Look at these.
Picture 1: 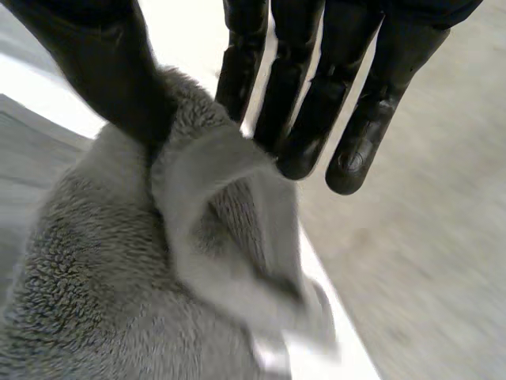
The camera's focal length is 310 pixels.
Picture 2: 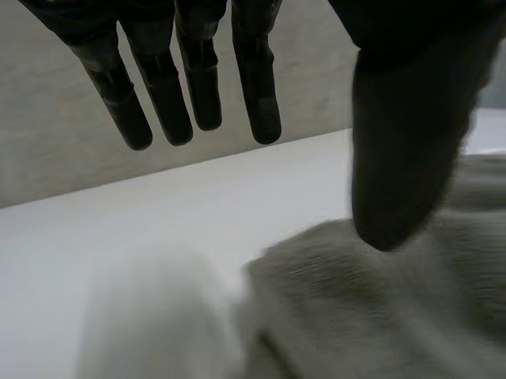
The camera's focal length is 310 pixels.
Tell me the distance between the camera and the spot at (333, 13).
67.6 cm from the camera.

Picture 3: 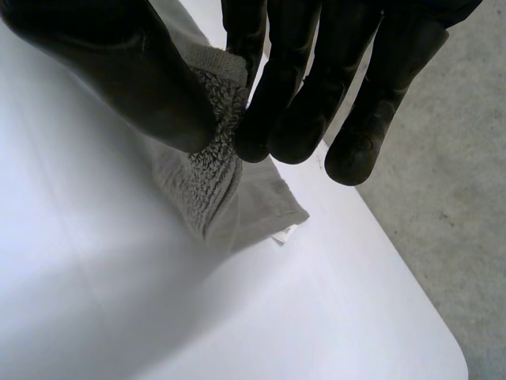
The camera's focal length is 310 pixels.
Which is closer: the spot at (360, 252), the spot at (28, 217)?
The spot at (28, 217).

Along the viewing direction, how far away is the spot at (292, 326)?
That's 33.9 cm.

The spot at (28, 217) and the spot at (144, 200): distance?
About 9.7 cm, straight-line.

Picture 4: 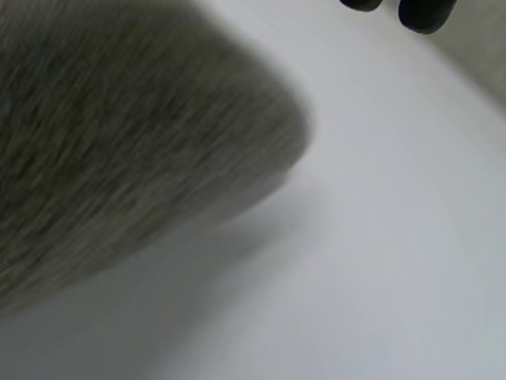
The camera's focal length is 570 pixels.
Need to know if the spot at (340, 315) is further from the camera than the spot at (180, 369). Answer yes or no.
Yes

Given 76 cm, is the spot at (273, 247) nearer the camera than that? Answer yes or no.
Yes

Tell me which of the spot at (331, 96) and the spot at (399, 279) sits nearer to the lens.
The nearer one is the spot at (399, 279).

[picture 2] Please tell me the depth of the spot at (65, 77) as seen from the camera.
51.9 cm.

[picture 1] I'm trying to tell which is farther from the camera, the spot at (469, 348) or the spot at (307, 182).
The spot at (307, 182) is further.

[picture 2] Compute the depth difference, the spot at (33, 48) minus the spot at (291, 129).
Just about -23.0 cm.

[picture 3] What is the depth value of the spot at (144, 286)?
25.5 cm, roughly.

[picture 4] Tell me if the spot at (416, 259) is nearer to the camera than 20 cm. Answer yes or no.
No

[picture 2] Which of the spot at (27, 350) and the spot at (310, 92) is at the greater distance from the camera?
Probably the spot at (310, 92).

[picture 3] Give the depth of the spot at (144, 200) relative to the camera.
It's about 30.4 cm away.

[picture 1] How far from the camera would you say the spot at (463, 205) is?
54.0 cm.

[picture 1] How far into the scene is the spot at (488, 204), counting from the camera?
Estimated at 52.1 cm.

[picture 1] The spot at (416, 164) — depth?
Approximately 59.2 cm.

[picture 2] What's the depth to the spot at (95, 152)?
Maybe 57.1 cm.

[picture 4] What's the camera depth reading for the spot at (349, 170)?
Looks like 42.5 cm.

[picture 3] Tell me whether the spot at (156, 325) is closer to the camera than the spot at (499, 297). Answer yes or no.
Yes

